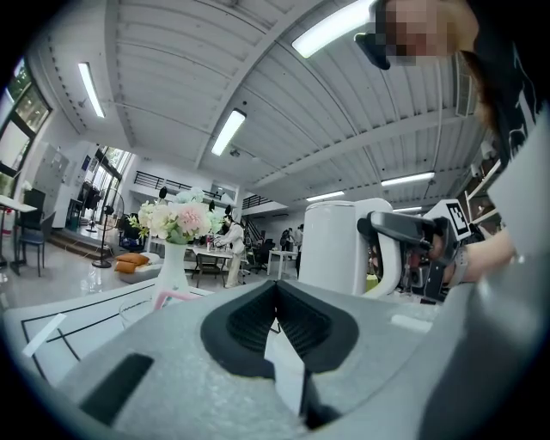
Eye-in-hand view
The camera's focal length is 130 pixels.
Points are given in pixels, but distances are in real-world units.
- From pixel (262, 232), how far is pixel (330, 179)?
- The actual distance between pixel (262, 232) and pixel (330, 179) is close to 3.16 metres.
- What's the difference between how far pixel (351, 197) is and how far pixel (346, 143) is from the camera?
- The depth of pixel (351, 197) exceeds that of pixel (346, 143) by 2.29 metres.
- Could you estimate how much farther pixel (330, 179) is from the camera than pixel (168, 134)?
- The range offset of pixel (330, 179) beyond pixel (168, 134) is 1.37 metres.
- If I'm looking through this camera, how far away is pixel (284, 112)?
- The distance between the lens and pixel (284, 112) is 1.64 metres.
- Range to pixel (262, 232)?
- Relative to the camera, pixel (262, 232) sits at a depth of 5.12 metres.
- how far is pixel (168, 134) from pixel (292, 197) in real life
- Pixel (292, 197) and pixel (168, 134) sit about 4.05 metres from each other.
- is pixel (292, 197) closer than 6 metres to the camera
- Yes
